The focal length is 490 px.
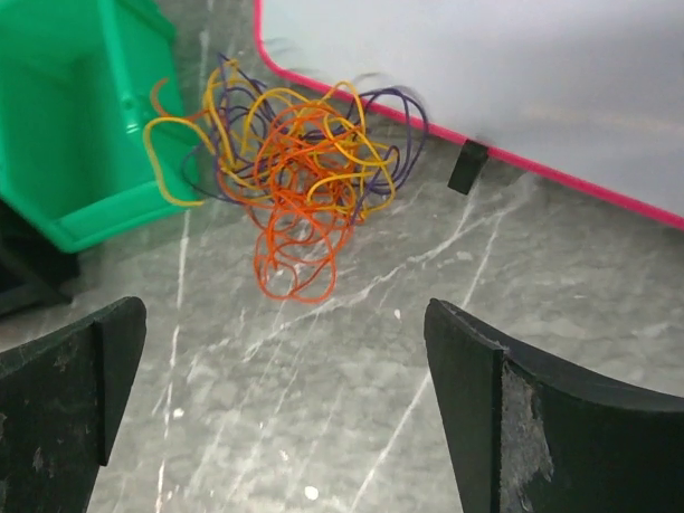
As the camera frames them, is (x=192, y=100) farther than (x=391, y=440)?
Yes

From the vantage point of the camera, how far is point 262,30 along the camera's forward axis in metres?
0.32

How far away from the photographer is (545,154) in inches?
10.33

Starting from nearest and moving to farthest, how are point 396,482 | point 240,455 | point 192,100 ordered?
point 396,482, point 240,455, point 192,100

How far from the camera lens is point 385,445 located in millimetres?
308

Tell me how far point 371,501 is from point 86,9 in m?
0.40

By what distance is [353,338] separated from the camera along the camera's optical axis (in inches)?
12.52

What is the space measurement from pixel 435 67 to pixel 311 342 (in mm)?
185

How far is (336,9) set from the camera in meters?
0.28

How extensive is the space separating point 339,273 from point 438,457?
0.13 meters

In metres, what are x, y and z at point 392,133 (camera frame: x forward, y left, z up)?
(0.319, -0.033, 0.080)

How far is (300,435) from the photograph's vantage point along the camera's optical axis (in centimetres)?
32.3

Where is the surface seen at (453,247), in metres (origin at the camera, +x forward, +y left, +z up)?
(0.305, -0.068, 0.006)

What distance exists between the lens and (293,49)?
0.31m

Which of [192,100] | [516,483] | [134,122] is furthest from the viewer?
[192,100]

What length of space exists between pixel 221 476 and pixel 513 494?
29.2 centimetres

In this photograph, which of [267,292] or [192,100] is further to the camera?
[192,100]

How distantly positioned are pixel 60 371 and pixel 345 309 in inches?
9.17

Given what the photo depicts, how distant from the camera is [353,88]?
303 mm

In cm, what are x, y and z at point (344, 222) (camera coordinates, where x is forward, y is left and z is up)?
(32.1, -0.1, 2.2)

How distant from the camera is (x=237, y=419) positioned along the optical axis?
0.34 meters

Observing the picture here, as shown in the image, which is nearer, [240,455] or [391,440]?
[391,440]

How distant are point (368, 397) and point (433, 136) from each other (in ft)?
0.56
